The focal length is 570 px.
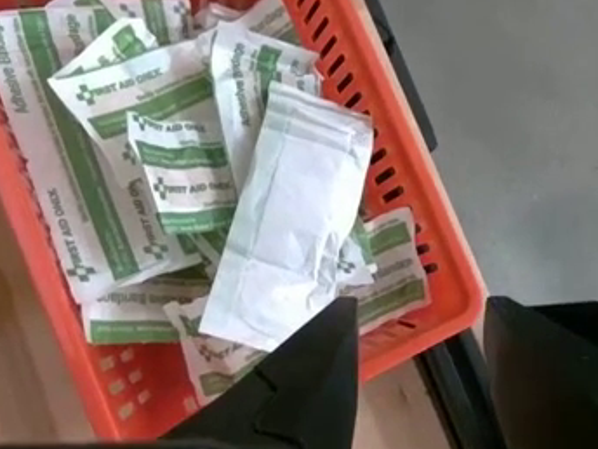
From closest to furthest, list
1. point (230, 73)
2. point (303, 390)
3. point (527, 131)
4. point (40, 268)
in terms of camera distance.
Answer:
point (303, 390)
point (40, 268)
point (230, 73)
point (527, 131)

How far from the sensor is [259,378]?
0.238ft

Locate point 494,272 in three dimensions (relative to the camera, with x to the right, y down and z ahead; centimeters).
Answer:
(42.3, 10.3, 117.3)

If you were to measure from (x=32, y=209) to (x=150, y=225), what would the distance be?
0.094ft

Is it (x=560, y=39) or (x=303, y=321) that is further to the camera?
(x=560, y=39)

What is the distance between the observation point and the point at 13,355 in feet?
0.643

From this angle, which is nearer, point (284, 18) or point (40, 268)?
point (40, 268)

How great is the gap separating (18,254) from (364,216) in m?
0.117

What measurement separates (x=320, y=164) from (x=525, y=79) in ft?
4.194

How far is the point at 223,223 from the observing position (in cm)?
16.2

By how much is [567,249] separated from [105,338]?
1252 mm

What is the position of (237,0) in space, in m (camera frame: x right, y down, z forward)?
(-0.022, -0.083, 0.211)

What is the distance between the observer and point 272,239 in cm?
16.2

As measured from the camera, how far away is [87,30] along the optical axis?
17.6 centimetres

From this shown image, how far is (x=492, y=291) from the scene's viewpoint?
1160 mm

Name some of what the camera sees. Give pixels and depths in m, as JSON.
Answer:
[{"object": "red-orange basket", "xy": [383, 134], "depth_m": 0.182}]

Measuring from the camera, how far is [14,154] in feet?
0.529

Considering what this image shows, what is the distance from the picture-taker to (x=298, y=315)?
158 mm
